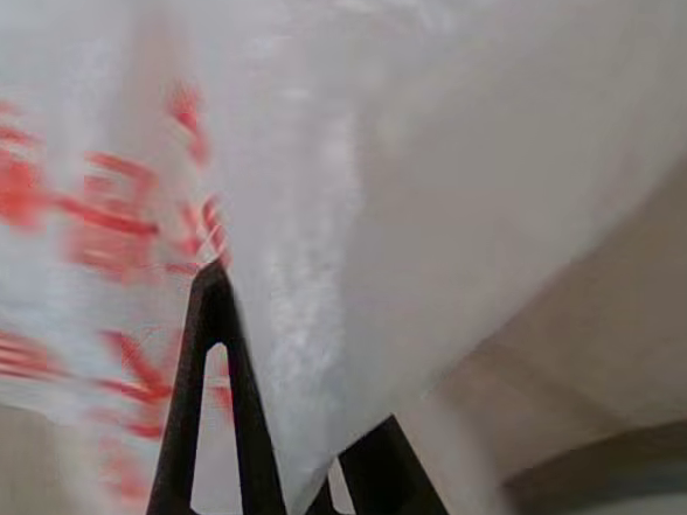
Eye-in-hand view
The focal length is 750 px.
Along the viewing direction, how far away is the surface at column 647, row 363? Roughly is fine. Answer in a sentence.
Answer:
Seen from the camera, the surface at column 647, row 363 lies at a depth of 20 centimetres.
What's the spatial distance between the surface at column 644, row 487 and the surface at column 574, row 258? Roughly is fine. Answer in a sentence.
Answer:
A string stretched from the surface at column 644, row 487 to the surface at column 574, row 258 would measure 6 centimetres.
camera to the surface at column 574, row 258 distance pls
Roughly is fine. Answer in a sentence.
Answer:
The surface at column 574, row 258 has a depth from the camera of 20 centimetres.
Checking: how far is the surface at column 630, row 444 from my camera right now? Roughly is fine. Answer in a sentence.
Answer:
In camera coordinates, the surface at column 630, row 444 has a depth of 21 centimetres.
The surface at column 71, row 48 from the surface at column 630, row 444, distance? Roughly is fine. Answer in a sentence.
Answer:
As the crow flies, the surface at column 71, row 48 to the surface at column 630, row 444 is 19 centimetres.
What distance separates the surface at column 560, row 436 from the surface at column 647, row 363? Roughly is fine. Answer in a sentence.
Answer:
The segment joining the surface at column 560, row 436 and the surface at column 647, row 363 has a length of 3 centimetres.
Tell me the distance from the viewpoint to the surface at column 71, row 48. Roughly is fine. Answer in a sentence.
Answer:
Judging by eye, the surface at column 71, row 48 is 23 centimetres from the camera.
